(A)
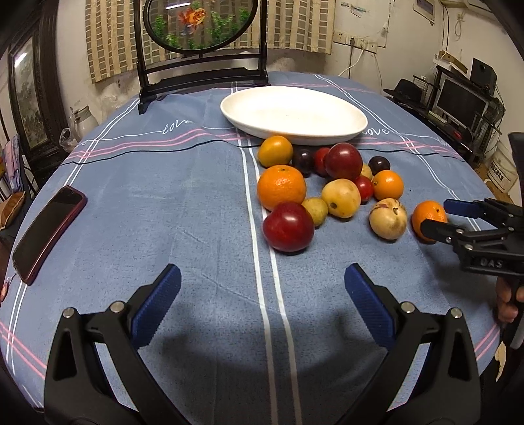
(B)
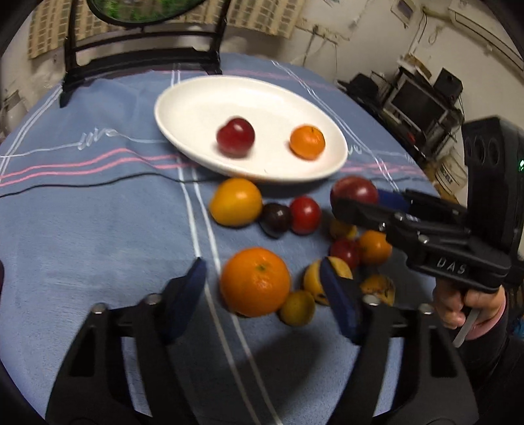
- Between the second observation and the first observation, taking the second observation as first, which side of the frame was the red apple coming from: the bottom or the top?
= the top
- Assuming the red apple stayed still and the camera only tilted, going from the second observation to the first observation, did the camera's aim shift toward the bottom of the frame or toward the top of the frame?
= toward the top of the frame
